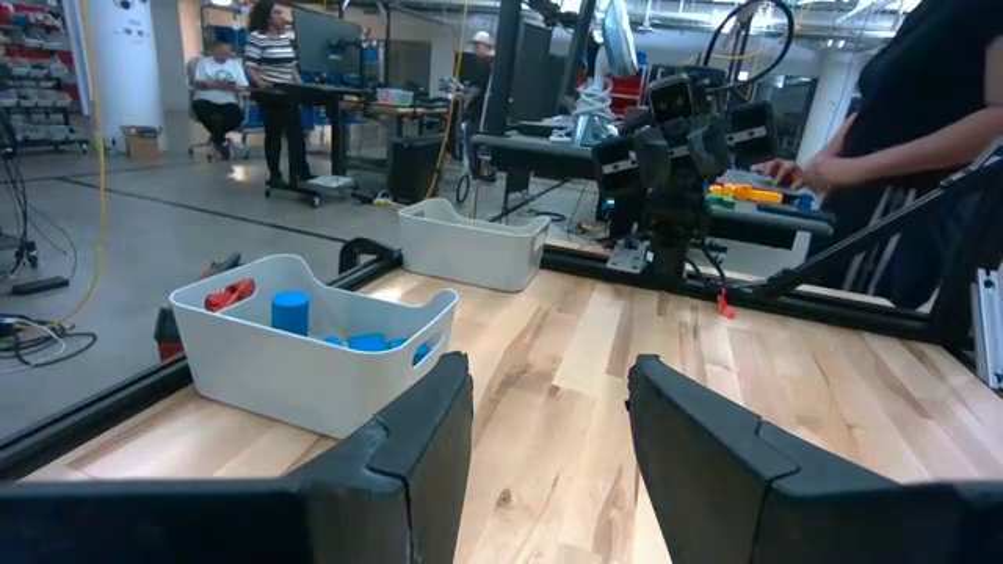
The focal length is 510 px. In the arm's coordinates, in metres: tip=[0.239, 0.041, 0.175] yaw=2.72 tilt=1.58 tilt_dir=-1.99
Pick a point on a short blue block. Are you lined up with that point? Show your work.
Short blue block: pixel (290, 303)
Where the gripper would land, going straight down: below the picture
Offset right in the picture ≈ -0.182 m
Offset up in the picture ≈ 0.306 m
Picture right, in the arm's axes = (cos(yaw), sin(yaw)) = (cos(2.72), sin(2.72)) = (-0.912, 0.409)
Picture up, in the arm's axes = (-sin(yaw), cos(yaw)) = (-0.409, -0.912)
Move = offset right × picture right + offset up × picture up = -0.182 × (-0.912, 0.409) + 0.306 × (-0.409, -0.912) = (0.041, -0.354) m
Goal = tip + move = (0.239, 0.041) + (0.041, -0.354) = (0.280, -0.313) m
Distance to move = √(0.041² + (-0.354)²) = 0.356 m
Lined up (within 0.02 m)? 0.356 ≥ 0.02, so no
